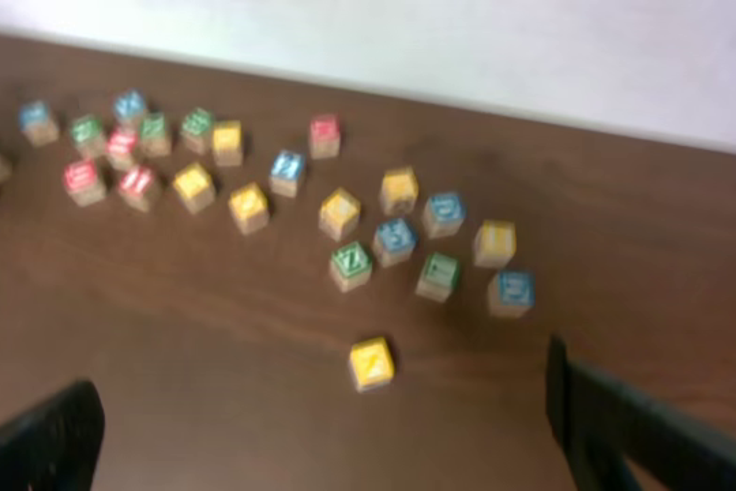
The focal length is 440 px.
1. Suppose the red-faced cube @ <136, 188> is pushed on its left side, camera view. Does it slide toward the block @ <370, 360>?
yes
2. Sweeping your gaze from the left side of the picture, which of the red-faced cube @ <136, 188> or the block @ <370, 360> would you notice later?
the block
